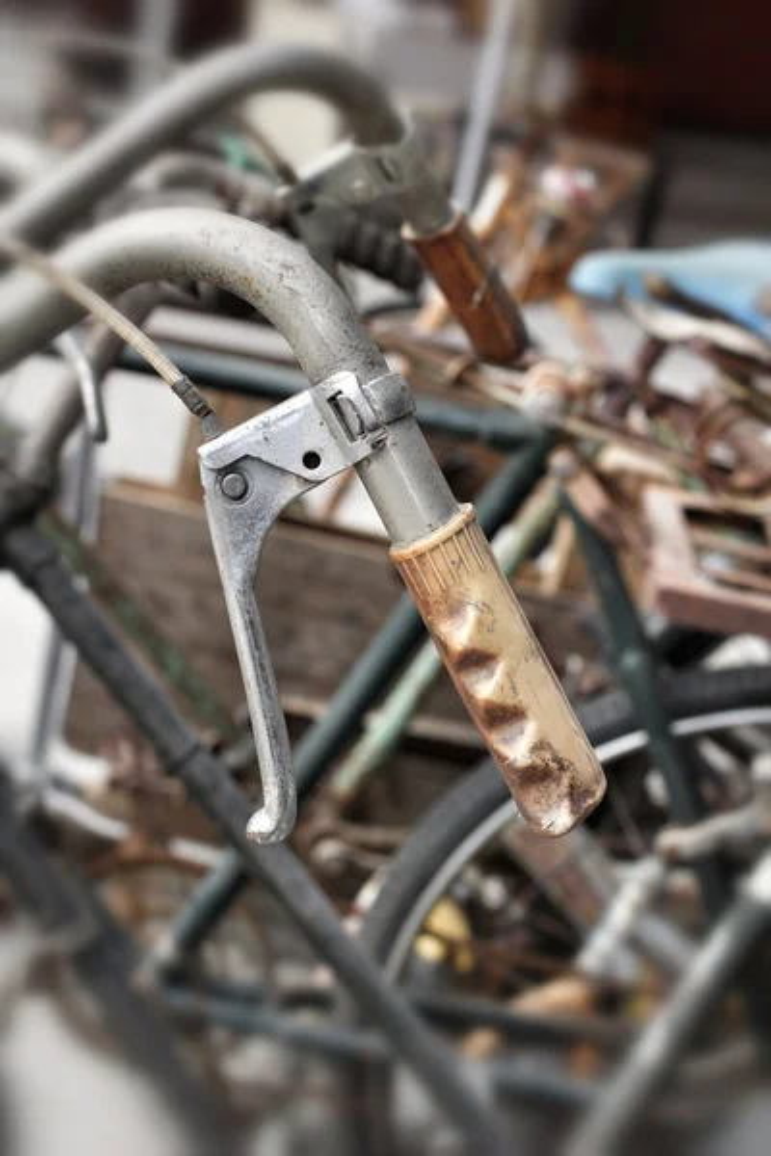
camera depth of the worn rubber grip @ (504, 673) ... 0.603 meters
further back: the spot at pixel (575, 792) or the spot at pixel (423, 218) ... The spot at pixel (423, 218)
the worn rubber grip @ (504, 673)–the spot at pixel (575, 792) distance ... 0.045 meters
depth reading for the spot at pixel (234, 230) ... 0.628 meters
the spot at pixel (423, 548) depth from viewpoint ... 0.593 meters
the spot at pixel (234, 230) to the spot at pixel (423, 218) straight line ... 0.233 meters
